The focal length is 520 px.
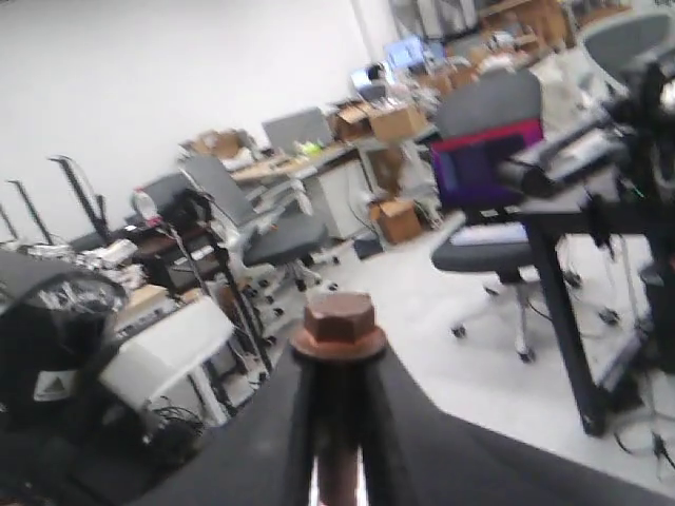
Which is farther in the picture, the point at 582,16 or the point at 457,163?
the point at 582,16

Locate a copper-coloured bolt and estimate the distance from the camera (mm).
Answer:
(338,318), 103 mm

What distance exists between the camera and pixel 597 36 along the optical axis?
2694 mm

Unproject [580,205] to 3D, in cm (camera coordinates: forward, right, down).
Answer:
(129.3, 60.2, -6.1)

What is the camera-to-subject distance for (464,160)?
2181mm

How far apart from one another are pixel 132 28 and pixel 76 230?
5.540ft

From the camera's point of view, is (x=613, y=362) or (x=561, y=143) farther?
(x=613, y=362)

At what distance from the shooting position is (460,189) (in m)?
2.244

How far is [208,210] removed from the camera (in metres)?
2.285

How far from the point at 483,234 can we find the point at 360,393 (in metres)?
2.077

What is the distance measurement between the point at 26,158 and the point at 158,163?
38.07 inches

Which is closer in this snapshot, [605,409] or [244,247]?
[605,409]

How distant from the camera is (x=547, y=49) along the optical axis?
4.868 meters

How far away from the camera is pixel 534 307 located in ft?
7.288

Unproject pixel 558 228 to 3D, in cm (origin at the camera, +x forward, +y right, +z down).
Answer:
(133.7, 56.7, -0.3)

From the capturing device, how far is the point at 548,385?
1857 millimetres

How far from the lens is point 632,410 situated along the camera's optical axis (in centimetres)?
160.6

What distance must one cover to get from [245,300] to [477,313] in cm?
109.3

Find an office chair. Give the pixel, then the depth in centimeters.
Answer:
[489,103], 212.9 centimeters
